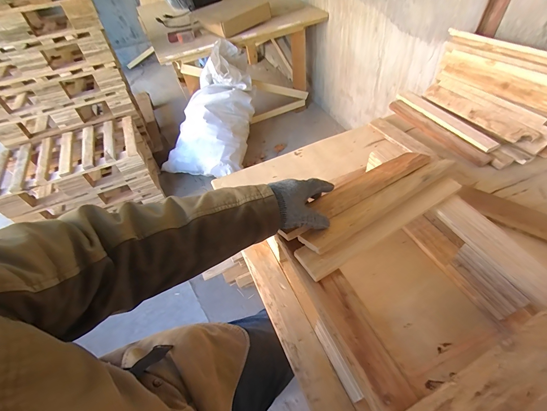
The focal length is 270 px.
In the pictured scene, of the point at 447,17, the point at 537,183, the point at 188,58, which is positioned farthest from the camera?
the point at 188,58

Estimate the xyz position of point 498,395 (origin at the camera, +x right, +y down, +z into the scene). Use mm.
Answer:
(264, 223, 321)

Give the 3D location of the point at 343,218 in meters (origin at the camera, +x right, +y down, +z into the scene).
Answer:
(0.120, 0.023, 0.468)

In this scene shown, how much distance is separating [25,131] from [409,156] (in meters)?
1.67

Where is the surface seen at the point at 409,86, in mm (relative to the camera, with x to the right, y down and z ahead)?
(612, -535, 1228)

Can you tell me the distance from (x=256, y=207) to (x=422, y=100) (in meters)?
0.81

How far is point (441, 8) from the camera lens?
3.264 ft

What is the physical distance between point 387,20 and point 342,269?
1.24 meters

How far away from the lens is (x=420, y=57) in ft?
3.73

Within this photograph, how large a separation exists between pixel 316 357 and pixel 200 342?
211 mm

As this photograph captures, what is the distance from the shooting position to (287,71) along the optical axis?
96.81 inches

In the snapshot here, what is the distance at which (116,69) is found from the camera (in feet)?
4.60

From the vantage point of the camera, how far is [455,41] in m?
0.88

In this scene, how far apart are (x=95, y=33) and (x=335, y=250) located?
1.58m

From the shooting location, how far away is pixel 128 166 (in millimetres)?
1318

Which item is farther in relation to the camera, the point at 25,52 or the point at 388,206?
the point at 25,52

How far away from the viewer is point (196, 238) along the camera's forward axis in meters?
0.36

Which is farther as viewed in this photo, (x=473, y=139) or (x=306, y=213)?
(x=473, y=139)

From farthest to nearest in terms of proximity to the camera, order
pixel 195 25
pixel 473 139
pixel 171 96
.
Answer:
pixel 171 96 → pixel 195 25 → pixel 473 139

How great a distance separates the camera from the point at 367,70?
57.68 inches

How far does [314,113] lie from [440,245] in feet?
5.30

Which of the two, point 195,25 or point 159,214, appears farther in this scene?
point 195,25

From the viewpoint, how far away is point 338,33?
5.355ft
